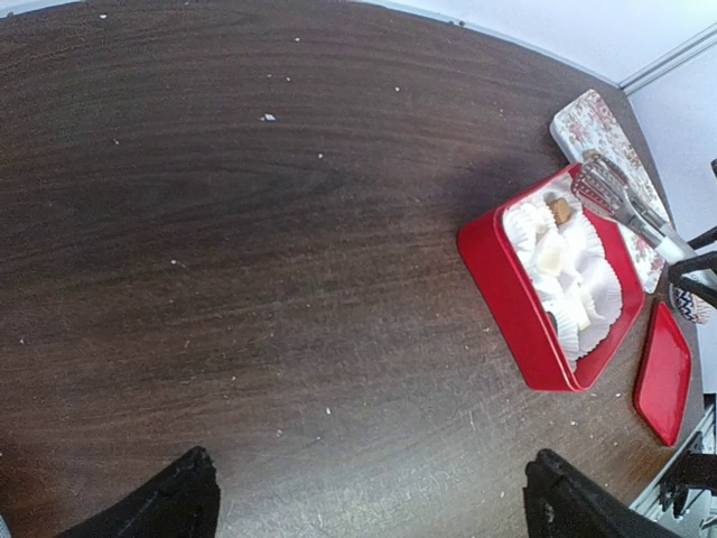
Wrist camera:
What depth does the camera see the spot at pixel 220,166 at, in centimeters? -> 26.4 cm
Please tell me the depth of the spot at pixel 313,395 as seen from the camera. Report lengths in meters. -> 0.260 m
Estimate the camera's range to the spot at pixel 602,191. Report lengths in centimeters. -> 31.3 cm
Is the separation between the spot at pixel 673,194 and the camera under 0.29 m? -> no
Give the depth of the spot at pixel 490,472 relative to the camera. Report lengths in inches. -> 12.0 in
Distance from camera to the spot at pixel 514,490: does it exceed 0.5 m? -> no
